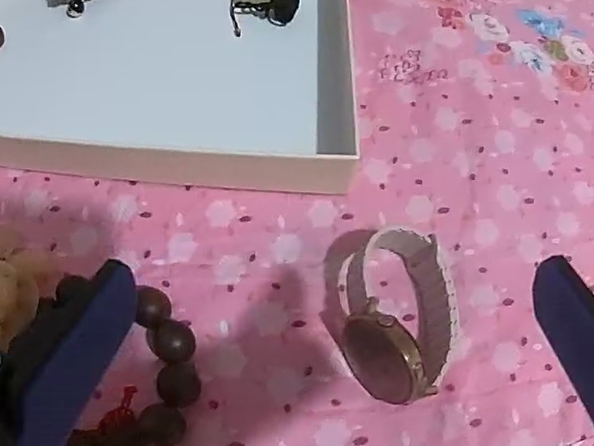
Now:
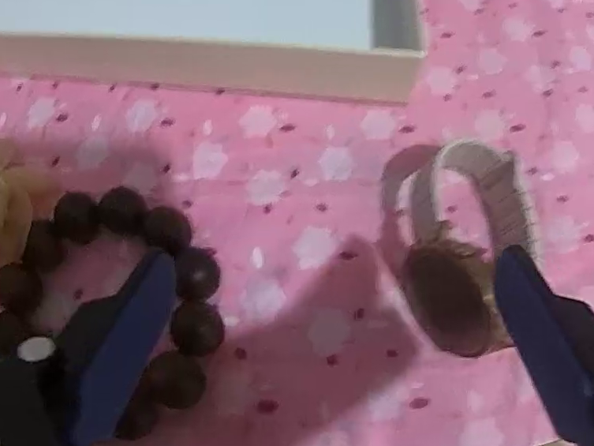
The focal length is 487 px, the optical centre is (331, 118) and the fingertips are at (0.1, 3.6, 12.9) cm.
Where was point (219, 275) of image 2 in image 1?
[194, 342]
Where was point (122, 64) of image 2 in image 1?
[104, 164]
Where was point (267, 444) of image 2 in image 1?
out of view
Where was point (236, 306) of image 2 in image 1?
[208, 367]
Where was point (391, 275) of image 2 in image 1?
[333, 339]
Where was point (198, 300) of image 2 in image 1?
[178, 363]
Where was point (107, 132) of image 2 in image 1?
[95, 221]
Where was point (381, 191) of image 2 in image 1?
[324, 270]
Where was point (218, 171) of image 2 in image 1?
[190, 257]
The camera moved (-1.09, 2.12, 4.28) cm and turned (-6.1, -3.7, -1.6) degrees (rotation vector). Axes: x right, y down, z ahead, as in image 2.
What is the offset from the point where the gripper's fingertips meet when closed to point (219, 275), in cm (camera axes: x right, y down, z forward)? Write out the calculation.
Match in image 1: (194, 342)
Lens distortion: too large to triangulate
Estimated depth ~ 16.7 cm
Right of the camera ~ -4.1 cm
Down from the camera ~ 5.7 cm
Offset = (right, down, depth) - fingertips = (-4.1, 5.7, 16.7) - (0.1, 3.6, 12.9) = (-4.2, 2.1, 3.8) cm
Would the fingertips close on that exact spot? no
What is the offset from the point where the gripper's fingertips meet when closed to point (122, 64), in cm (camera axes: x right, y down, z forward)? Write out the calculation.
Match in image 1: (104, 164)
Lens distortion: too large to triangulate
Estimated depth ~ 21.3 cm
Right of the camera ~ -9.8 cm
Down from the camera ~ -2.5 cm
Offset = (right, down, depth) - fingertips = (-9.8, -2.5, 21.3) - (0.1, 3.6, 12.9) = (-9.9, -6.1, 8.4) cm
Would the fingertips close on that exact spot? no
